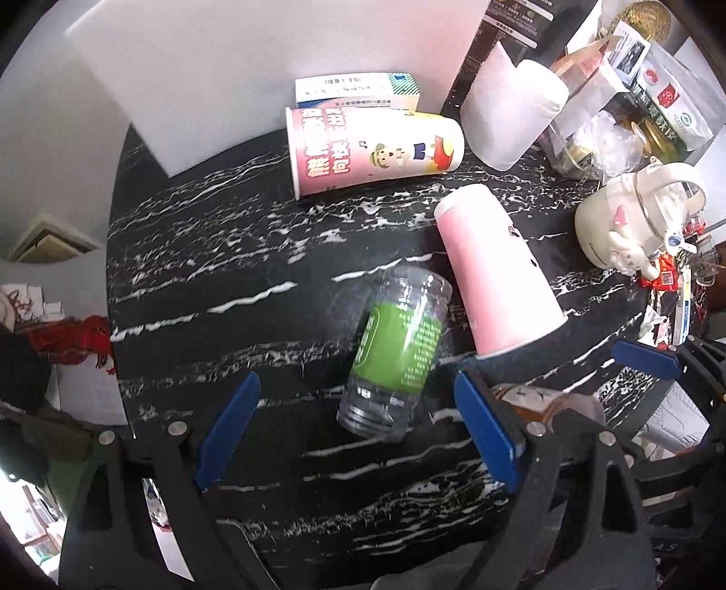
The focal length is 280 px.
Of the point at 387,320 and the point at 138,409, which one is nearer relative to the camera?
the point at 387,320

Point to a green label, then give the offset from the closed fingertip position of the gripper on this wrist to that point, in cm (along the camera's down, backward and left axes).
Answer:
(397, 352), offset (0.8, -6.0, -2.8)

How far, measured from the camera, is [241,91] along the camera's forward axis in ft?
0.680

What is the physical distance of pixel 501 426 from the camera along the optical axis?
0.245 feet

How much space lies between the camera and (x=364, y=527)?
0.689ft

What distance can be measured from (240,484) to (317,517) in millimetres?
84

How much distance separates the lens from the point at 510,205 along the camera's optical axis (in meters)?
0.280

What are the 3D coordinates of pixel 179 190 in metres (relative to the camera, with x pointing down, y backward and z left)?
(-0.119, -0.267, 0.213)

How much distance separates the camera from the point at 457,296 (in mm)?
259

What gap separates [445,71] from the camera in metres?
0.218

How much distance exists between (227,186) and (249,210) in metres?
0.047

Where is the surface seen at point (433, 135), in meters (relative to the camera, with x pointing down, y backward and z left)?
(-0.141, -0.219, -0.068)

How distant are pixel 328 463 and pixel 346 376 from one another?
3.46 inches

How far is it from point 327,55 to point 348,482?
405 mm

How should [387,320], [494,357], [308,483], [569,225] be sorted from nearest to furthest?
[387,320] < [308,483] < [494,357] < [569,225]

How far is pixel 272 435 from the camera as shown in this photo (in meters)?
0.227

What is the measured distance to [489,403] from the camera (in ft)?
0.286

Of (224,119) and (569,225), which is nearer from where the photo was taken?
(224,119)
